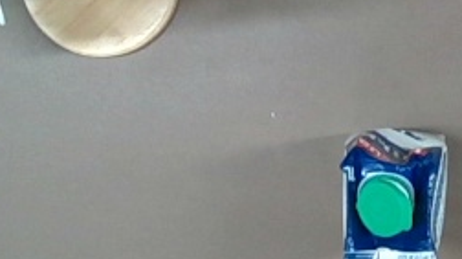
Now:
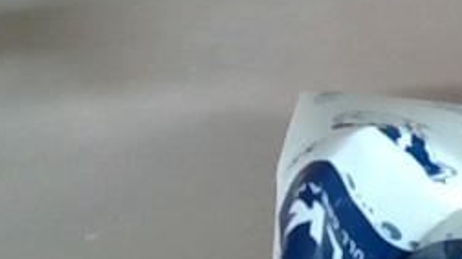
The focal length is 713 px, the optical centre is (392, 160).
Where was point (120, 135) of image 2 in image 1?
[292, 44]
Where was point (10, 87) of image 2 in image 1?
[221, 12]
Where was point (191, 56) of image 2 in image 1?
out of view
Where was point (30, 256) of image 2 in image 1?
[227, 127]
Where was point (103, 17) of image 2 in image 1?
out of view
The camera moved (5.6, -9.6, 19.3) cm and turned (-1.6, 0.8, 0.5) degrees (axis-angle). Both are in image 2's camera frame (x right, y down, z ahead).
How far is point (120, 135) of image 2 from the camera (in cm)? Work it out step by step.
Same point in image 1: (292, 44)
Lens distortion: small
Without the rotation = (292, 44) rotated by (1.6, -0.8, -0.5) degrees = (280, 24)
Parallax in x = 280 - 120 = 160 px
Pixels from centre = 280 - 392 = -112 px
Depth = (focal length × move right - pixels from centre × move ahead) / parallax = (713 × 5.6 - (-112) × 19.3) / 160 = (3992.8 - (-2161.6)) / 160 = 6154.4 / 160 = 38.5 cm
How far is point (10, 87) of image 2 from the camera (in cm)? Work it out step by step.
Same point in image 1: (221, 12)
Lens distortion: small
Without the rotation = (221, 12) rotated by (1.6, -0.8, -0.5) degrees = (208, -8)
Parallax in x = 208 - 10 = 198 px
Pixels from centre = 208 - 392 = -184 px
Depth = (focal length × move right - pixels from centre × move ahead) / parallax = (713 × 5.6 - (-184) × 19.3) / 198 = (3992.8 - (-3551.2)) / 198 = 7544 / 198 = 38.1 cm
